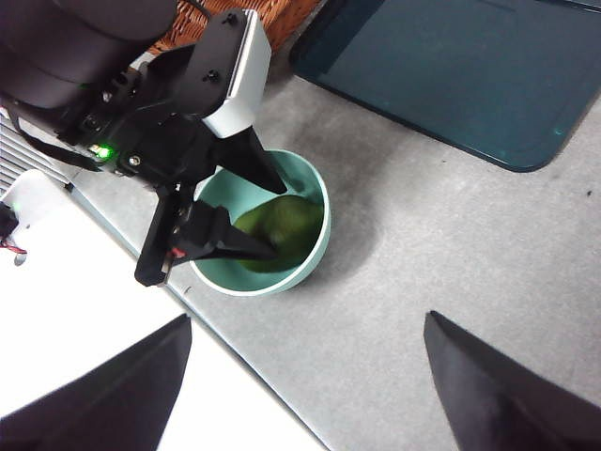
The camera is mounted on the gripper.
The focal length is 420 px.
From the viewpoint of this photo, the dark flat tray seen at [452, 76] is 367 mm away.
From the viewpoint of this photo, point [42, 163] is 524 mm away.
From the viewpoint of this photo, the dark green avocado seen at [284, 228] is 313 mm away.
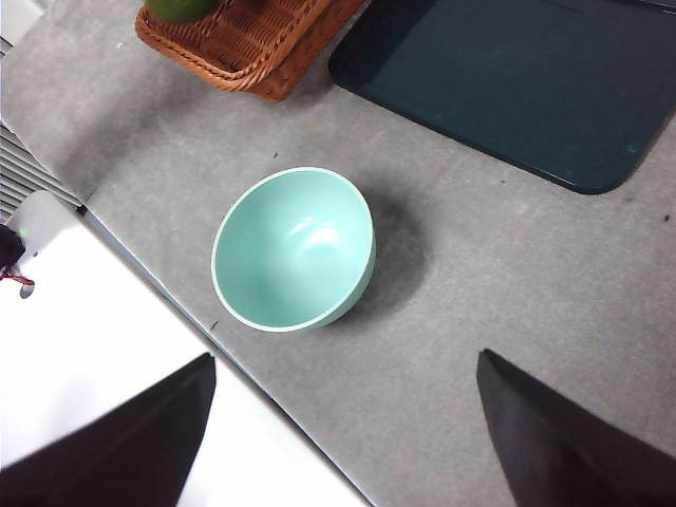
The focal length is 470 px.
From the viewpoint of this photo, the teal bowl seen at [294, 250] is 380 mm away.
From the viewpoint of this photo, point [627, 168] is 313 mm away.
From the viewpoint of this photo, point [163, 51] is 440 mm away.
